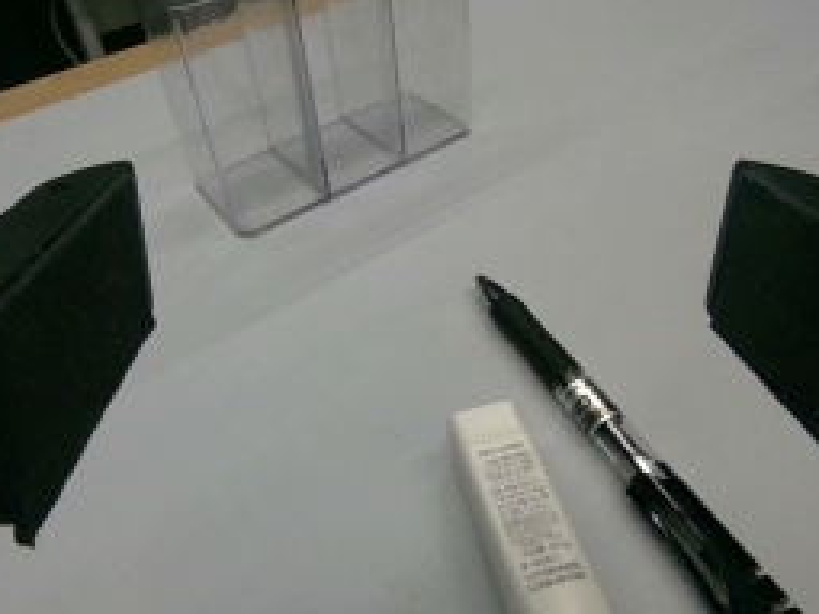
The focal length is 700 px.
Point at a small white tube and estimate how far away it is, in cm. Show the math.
Pixel: (541, 567)
Edge pixels: (484, 535), (557, 502)
Size in pixels = sqrt((557 - 484)**2 + (535 - 502)**2) = 80 px
Real size ~ 1.9 cm
Depth = focal length * real size / size in pixels = 700 * 1.9 / 80 = 16.6 cm
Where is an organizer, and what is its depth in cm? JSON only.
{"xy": [309, 11], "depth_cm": 26.0}
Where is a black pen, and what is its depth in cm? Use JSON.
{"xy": [695, 541], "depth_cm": 16.9}
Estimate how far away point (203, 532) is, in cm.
19.4
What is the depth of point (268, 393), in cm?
23.1
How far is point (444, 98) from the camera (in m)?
0.32
